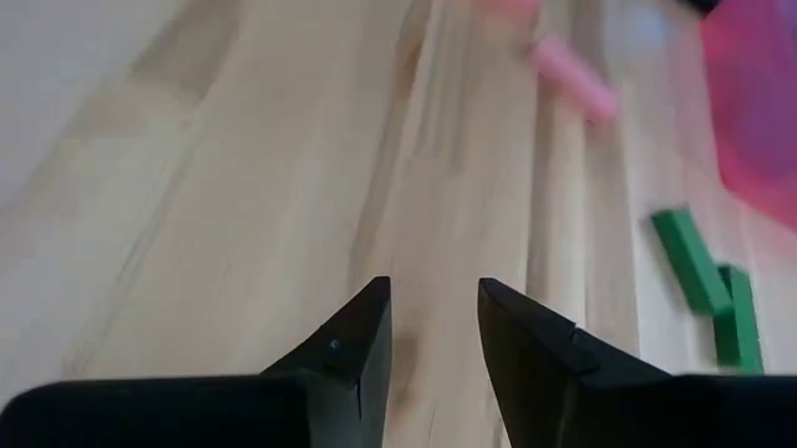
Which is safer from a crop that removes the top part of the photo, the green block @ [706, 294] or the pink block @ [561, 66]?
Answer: the green block
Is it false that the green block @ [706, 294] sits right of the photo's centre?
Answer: no
